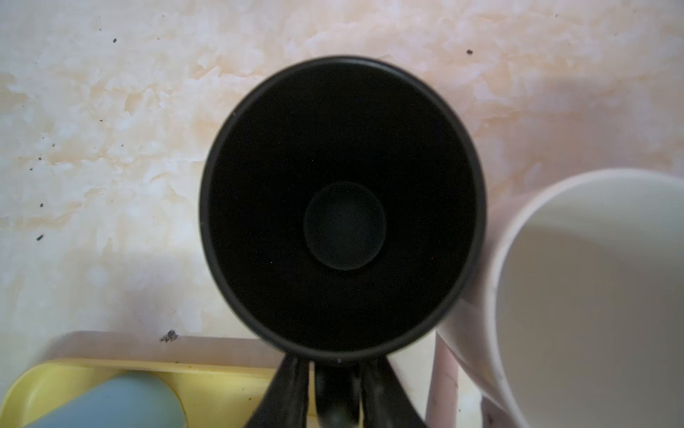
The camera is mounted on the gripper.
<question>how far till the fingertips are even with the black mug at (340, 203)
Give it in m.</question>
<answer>0.085 m.</answer>
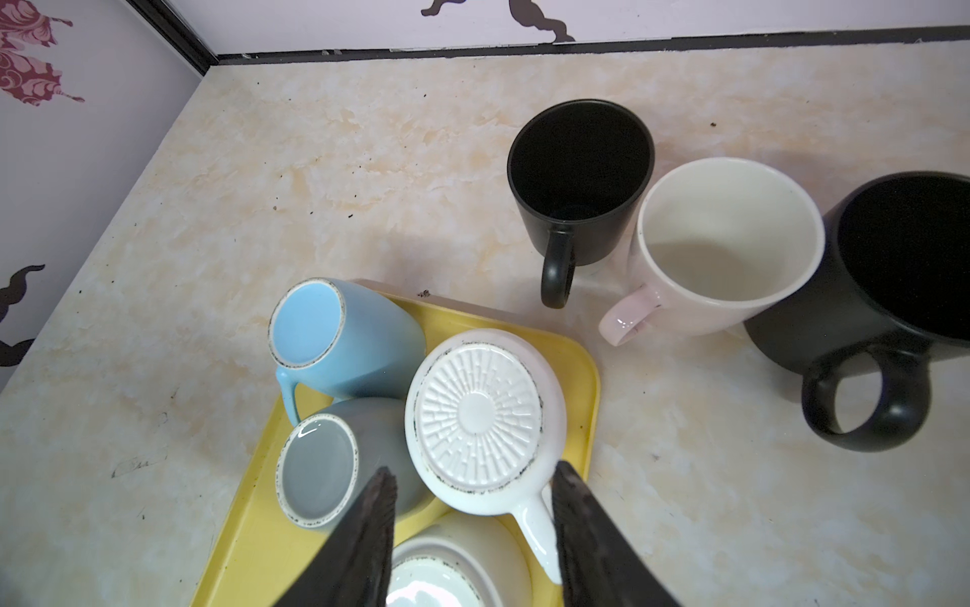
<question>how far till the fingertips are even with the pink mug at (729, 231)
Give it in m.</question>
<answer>0.147 m.</answer>
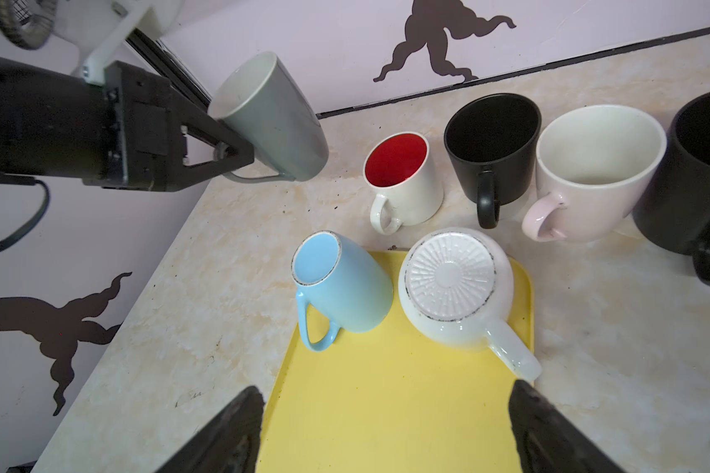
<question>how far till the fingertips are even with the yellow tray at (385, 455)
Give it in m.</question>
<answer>0.085 m.</answer>
